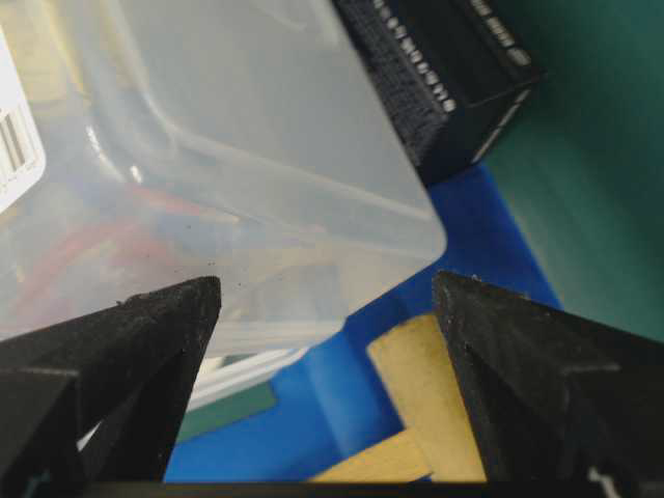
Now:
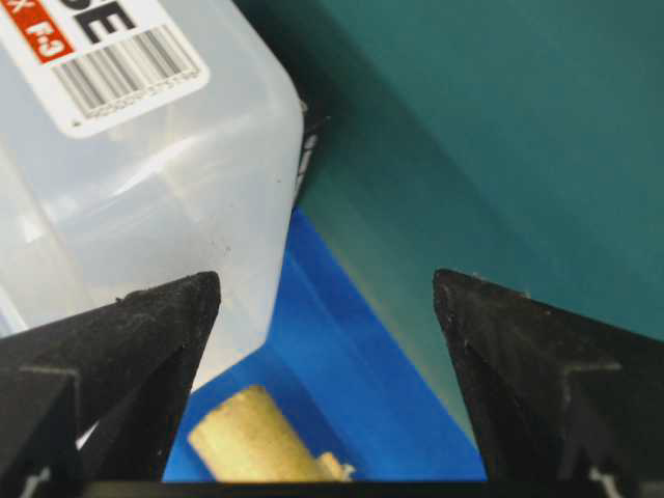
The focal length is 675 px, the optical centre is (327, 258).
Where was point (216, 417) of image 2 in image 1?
[399, 332]
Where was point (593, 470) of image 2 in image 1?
on the gripper
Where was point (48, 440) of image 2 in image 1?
on the gripper
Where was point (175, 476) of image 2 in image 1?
[342, 383]
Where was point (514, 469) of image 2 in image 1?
on the gripper
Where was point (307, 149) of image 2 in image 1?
[516, 103]
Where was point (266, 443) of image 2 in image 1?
[443, 364]
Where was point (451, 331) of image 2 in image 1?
on the gripper
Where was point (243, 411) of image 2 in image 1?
[424, 330]
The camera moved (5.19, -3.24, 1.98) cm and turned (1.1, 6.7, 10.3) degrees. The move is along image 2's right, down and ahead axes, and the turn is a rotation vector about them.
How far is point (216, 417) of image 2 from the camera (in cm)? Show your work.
In image 1: (399, 332)
Lens distortion: small
With the camera's turn undone = (399, 332) rotated by (-1.1, -6.7, -10.3) degrees = (333, 338)
Parallax in x = 333 − 216 = 117 px
Pixels from centre = 333 − 327 = 6 px
Depth = (focal length × move right − pixels from centre × move ahead) ÷ parallax = (675 × 5.19 − 6 × 1.98) ÷ 117 = (3503.25 − 11.88) ÷ 117 = 3491.37 ÷ 117 = 29.8 cm
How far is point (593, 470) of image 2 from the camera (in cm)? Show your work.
In image 1: it moves with the camera, so can't triangulate
Depth ≈ 8.0 cm
